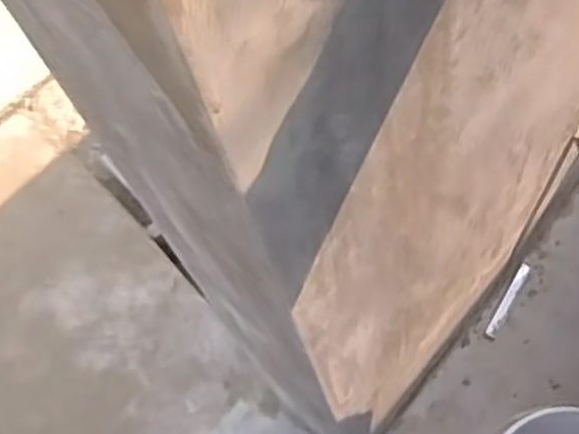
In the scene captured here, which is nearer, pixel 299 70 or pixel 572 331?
pixel 299 70

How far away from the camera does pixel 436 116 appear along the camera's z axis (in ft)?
1.982

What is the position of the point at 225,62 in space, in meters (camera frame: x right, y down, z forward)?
(-0.025, -0.063, 0.328)

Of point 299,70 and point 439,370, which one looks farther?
point 439,370

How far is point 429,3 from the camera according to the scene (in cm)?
45.6

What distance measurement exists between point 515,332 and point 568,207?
0.949 ft

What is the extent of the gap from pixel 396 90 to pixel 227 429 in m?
1.246

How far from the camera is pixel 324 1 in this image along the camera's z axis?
1.176 feet

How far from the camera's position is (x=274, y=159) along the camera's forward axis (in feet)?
1.400

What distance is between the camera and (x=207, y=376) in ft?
5.486

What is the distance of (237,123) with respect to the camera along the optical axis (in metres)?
0.368

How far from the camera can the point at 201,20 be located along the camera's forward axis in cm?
30.0

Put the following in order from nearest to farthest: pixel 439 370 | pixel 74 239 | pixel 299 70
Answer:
pixel 299 70, pixel 439 370, pixel 74 239

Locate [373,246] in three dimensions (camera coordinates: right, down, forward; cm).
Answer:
(7.5, 2.5, 70.0)

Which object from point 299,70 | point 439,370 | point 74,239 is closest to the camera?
point 299,70

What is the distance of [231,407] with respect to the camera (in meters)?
1.637

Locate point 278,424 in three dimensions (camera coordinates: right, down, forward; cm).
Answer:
(-1.4, 40.5, 162.9)

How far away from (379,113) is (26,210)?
155.2 centimetres

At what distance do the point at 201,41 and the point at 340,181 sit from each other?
0.230 meters

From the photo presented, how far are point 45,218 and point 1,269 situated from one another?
140mm

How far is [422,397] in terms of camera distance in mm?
1573

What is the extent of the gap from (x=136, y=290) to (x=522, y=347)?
818 mm
